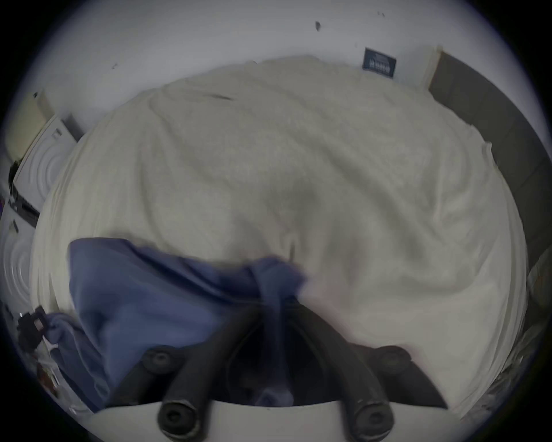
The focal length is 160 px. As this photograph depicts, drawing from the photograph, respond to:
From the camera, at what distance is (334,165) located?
0.474ft

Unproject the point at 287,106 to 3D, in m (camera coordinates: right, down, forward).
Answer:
(0.017, -0.162, 0.194)

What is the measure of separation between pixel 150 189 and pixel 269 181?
13.3 cm

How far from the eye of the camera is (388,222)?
0.127 meters

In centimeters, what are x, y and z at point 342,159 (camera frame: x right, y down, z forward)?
(6.7, -6.2, 14.8)

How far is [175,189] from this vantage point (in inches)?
5.56

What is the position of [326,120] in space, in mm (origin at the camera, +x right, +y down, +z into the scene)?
(66, -131, 179)

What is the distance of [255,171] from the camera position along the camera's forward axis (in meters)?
0.144

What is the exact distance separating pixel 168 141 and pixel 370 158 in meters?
0.256

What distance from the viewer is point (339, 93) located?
0.227m

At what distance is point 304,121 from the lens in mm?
175

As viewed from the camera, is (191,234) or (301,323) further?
(191,234)

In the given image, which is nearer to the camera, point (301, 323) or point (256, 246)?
point (301, 323)

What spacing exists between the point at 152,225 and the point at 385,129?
12.63 inches

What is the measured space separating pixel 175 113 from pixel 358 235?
0.335 meters

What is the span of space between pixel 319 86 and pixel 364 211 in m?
0.277

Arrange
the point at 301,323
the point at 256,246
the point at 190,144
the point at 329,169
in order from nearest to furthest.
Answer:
the point at 301,323 < the point at 256,246 < the point at 329,169 < the point at 190,144

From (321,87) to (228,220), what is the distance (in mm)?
309

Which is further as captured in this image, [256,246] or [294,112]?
[294,112]

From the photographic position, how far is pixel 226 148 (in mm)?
159

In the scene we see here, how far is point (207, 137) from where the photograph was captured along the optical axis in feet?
0.558

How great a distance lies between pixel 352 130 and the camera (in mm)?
172

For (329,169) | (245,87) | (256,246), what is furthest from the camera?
(245,87)
